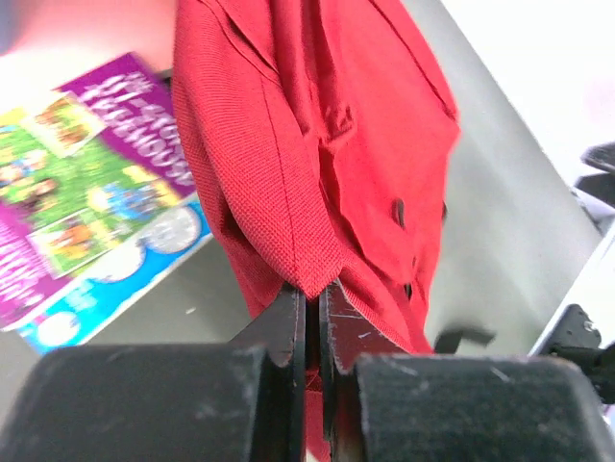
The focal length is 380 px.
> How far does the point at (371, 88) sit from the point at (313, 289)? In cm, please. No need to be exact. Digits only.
28
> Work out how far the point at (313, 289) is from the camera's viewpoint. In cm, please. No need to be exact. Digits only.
12
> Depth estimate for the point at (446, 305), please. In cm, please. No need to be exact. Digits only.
45
